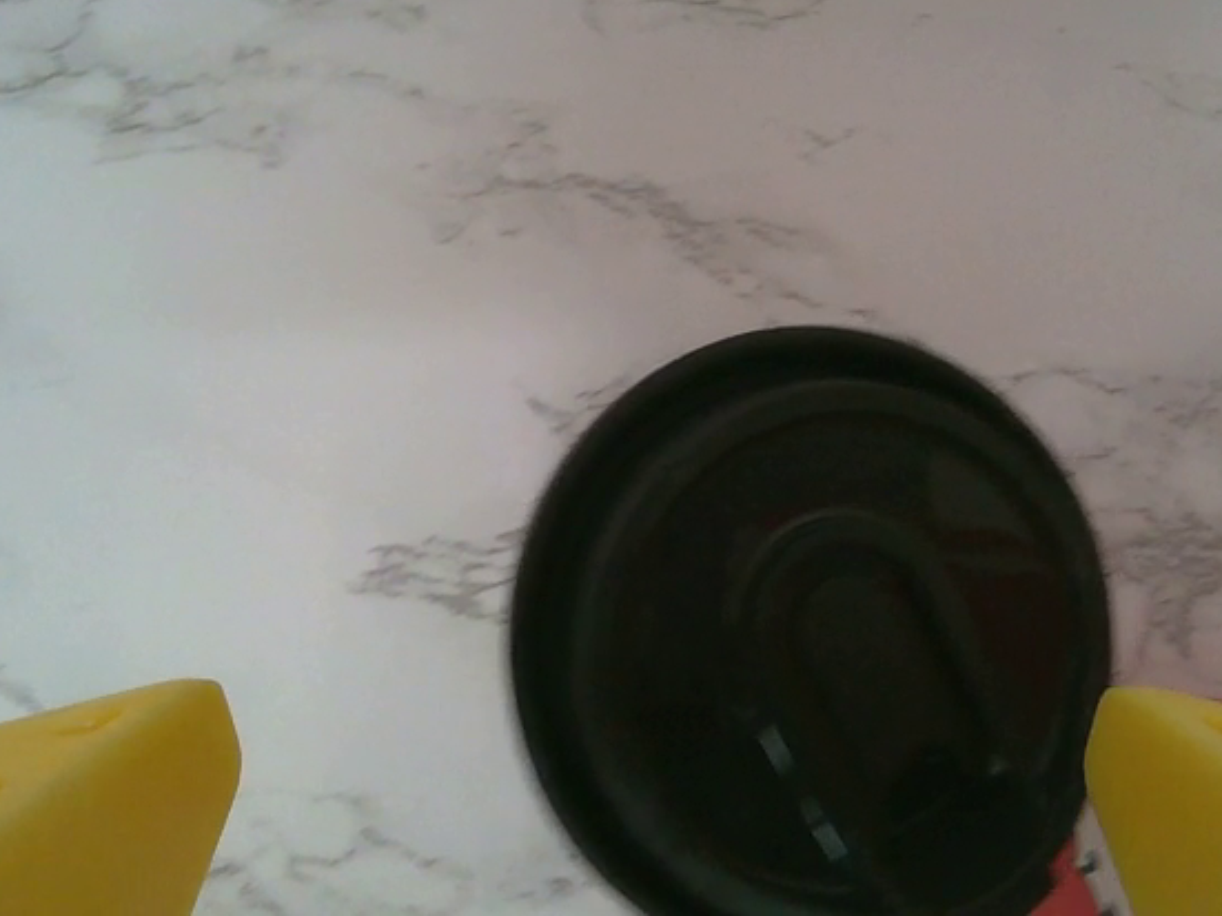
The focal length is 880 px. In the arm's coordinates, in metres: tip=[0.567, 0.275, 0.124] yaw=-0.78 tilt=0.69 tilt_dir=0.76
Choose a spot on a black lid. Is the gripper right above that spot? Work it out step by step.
Black lid: at (808, 611)
Spot straight below the gripper: (661, 710)
Error right in the image ≈ 0.018 m
Error up in the image ≈ 0.013 m
Image right, in the arm's axes = (cos(yaw), sin(yaw)) = (cos(-0.78), sin(-0.78)) = (0.711, -0.703)
Image up, in the arm's axes = (-sin(yaw), cos(yaw)) = (0.703, 0.711)
Move = error right * image right + error up * image up = 0.018 * (0.711, -0.703) + 0.013 * (0.703, 0.711) = (0.022, -0.003) m
New position = tip + move = (0.567, 0.275) + (0.022, -0.003) = (0.589, 0.272) m
Length of the move = sqrt(0.022^2 + (-0.003)^2) = 0.022 m
Lined up (within 0.02 m)? 0.022 >= 0.02, so no
